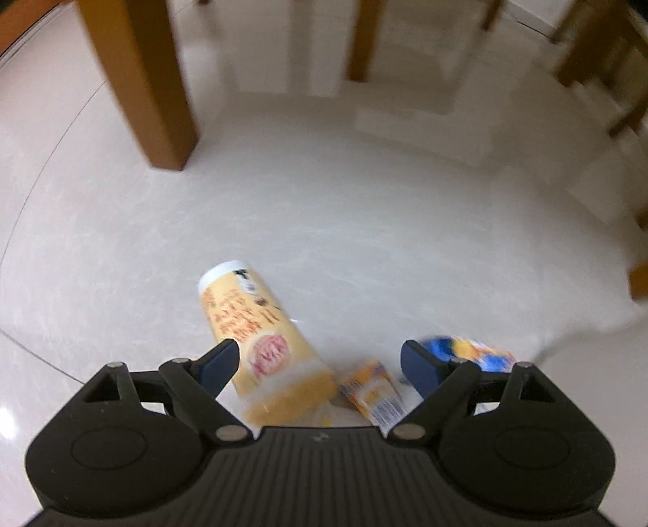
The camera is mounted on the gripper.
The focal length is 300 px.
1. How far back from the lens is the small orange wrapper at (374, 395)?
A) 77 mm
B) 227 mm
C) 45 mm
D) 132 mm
B)
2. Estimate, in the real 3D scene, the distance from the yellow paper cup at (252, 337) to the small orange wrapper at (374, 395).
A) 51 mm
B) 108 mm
B)
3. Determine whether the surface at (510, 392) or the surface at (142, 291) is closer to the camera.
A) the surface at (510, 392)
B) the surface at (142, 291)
A)
